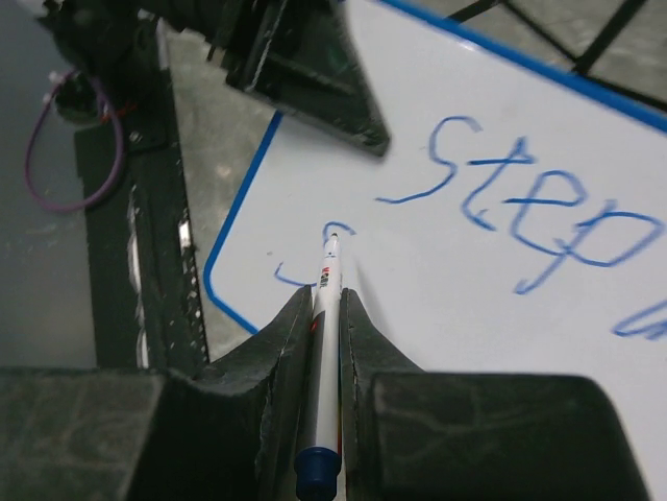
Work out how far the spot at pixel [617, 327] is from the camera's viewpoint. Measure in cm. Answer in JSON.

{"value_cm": 18.2}

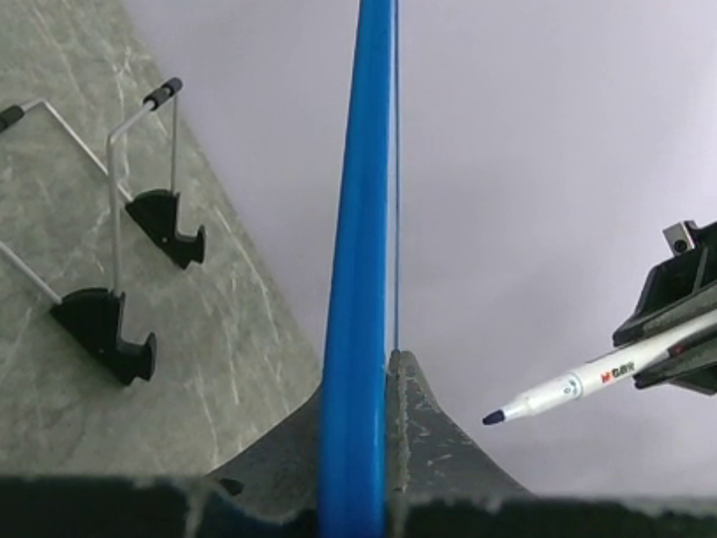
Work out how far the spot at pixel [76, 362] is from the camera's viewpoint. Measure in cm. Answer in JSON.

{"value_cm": 44.1}

